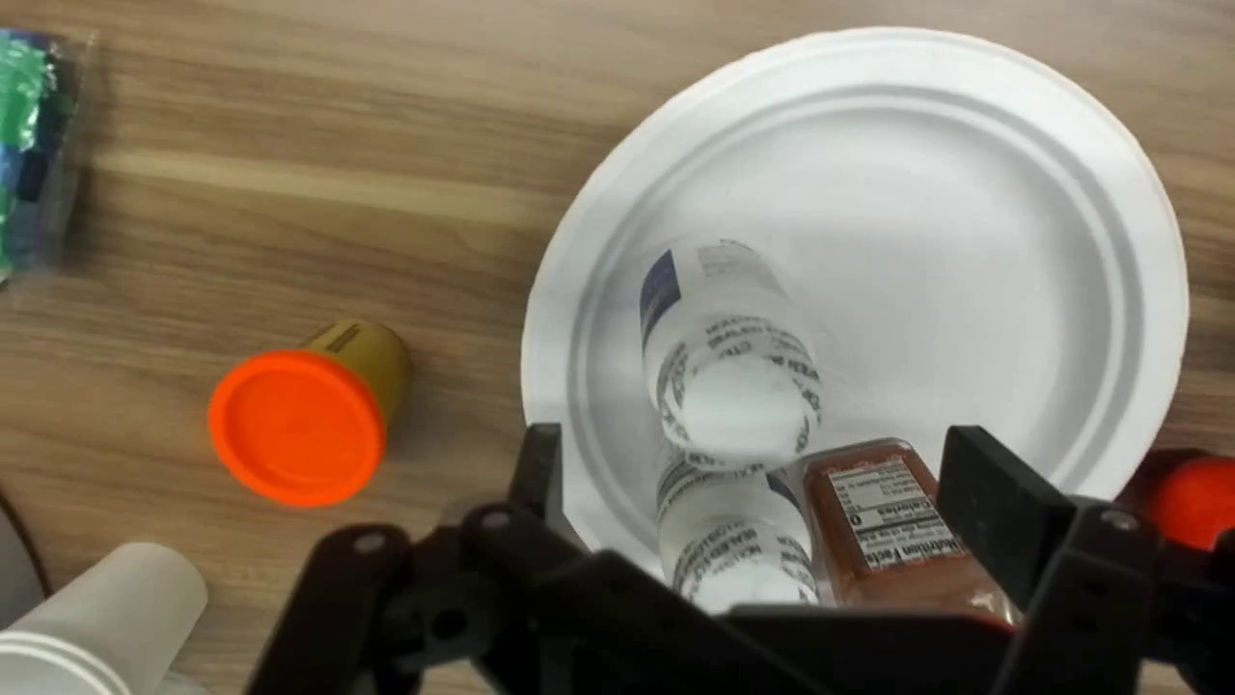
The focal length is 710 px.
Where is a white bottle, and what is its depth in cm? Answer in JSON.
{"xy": [730, 375], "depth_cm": 16.4}
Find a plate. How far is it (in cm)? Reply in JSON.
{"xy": [928, 177], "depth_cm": 22.7}
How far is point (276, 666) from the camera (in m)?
0.084
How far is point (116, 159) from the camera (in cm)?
23.5
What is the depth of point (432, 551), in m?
0.114
